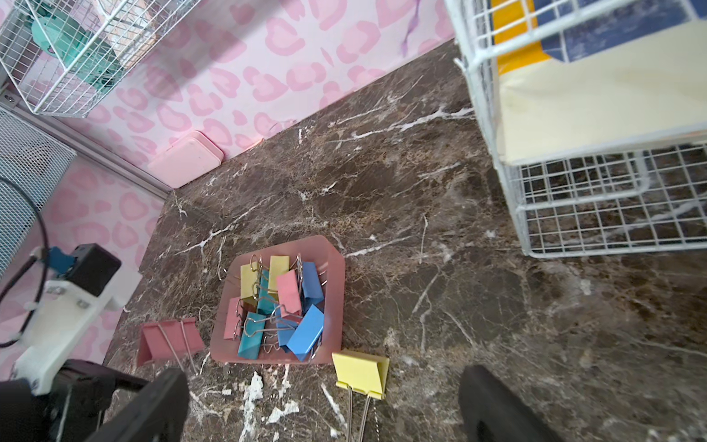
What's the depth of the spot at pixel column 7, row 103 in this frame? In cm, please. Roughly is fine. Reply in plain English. The camera sees the spot at pixel column 7, row 103 at a depth of 50 centimetres.
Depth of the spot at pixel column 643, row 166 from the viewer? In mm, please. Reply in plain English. The camera is separated from the spot at pixel column 643, row 166 by 187 millimetres.
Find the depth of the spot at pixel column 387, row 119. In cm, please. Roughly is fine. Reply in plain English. The z-distance from the camera to the spot at pixel column 387, row 119 is 45 centimetres.
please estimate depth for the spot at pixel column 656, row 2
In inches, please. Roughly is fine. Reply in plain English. The spot at pixel column 656, row 2 is at a depth of 5 inches.
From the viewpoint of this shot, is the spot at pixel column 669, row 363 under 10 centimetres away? No
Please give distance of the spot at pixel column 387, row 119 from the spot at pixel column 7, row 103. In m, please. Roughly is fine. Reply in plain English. A string stretched from the spot at pixel column 387, row 119 to the spot at pixel column 7, row 103 would measure 0.71 metres.
